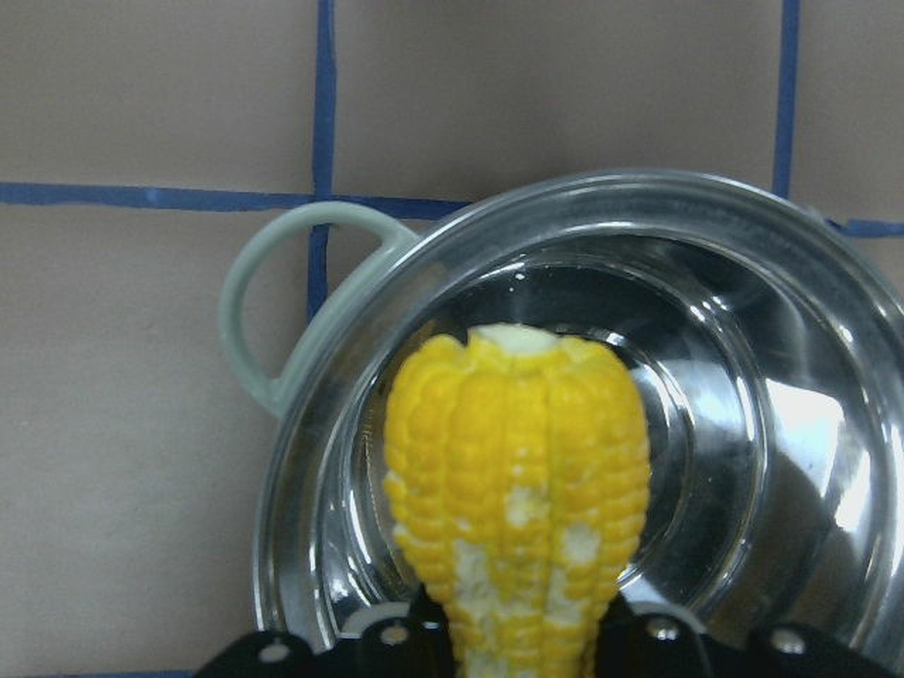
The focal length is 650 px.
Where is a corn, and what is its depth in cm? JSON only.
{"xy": [519, 458], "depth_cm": 9.9}
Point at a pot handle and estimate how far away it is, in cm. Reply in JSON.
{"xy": [274, 394], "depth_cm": 19.8}
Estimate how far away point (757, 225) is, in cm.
21.5
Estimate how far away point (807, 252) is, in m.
0.219
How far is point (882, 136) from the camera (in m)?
0.354
